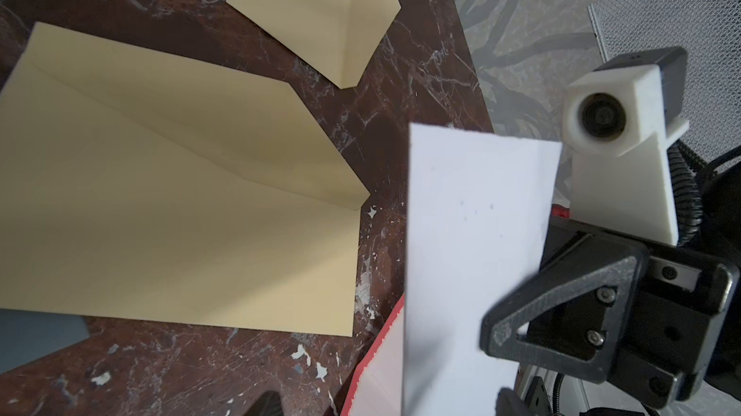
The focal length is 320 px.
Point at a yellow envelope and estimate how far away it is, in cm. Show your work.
Position in the image: (155, 191)
Edges: (144, 318), (166, 53)
Apparent size = √((166 − 144)² + (318 − 53)²) = 266 px
Actual size ≈ 15.2 cm
Distance = focal length × actual size / apparent size = 320 × 15.2 / 266 = 18.3 cm
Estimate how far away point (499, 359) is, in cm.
13.2
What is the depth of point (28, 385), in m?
0.134
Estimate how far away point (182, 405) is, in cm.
17.2
